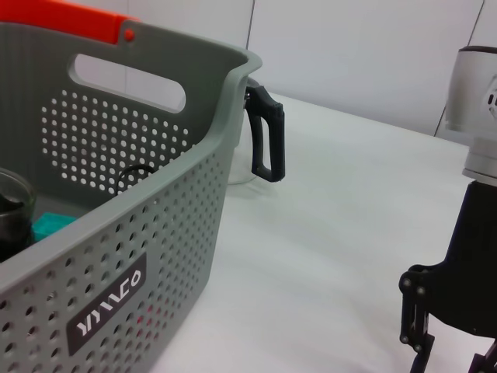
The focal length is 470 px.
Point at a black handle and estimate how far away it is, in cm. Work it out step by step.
Position in the image: (261, 105)
Edge pixels: (262, 86), (271, 182)
Span in pixels = √((271 - 262)² + (182 - 86)²) = 96 px
Physical span ≈ 11.2 cm
Depth = focal length · physical span / span in pixels = 470 · 11.2 / 96 = 54.8 cm
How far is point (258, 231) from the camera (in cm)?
49.9
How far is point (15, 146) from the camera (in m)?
0.45
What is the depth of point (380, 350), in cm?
37.6
